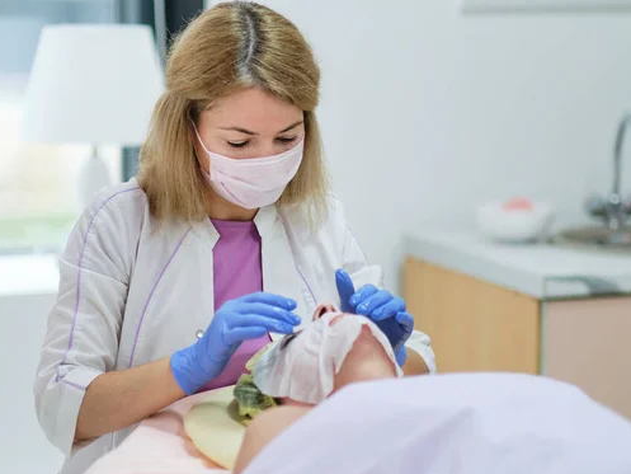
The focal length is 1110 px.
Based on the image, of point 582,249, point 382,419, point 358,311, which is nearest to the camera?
point 382,419

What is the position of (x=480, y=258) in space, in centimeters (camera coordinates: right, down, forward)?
(38, 5, 257)

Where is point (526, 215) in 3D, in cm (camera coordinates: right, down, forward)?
(51, -5, 269)

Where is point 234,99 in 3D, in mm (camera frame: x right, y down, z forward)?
(-125, -211, 1701)

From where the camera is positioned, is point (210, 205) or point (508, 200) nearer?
point (210, 205)

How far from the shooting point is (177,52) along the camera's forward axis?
1.76m

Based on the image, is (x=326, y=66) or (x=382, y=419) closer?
(x=382, y=419)

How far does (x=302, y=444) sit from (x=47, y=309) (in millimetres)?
1427

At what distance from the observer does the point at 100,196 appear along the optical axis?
71.1 inches

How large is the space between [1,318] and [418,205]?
3.61 feet

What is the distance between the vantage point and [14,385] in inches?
98.6

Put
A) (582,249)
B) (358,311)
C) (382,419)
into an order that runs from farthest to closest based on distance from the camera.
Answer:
(582,249)
(358,311)
(382,419)

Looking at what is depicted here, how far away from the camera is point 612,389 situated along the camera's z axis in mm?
2465

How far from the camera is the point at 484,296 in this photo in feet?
8.47

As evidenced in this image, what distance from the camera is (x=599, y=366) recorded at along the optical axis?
2440mm

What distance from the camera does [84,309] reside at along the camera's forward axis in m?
1.71

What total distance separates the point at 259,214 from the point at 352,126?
39.1 inches

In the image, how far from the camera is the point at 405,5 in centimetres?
282

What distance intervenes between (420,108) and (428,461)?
1.79 m

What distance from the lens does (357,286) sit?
1897 mm

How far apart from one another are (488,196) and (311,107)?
1297mm

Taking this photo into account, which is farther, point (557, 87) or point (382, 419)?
point (557, 87)

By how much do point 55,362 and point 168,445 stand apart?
0.92 feet
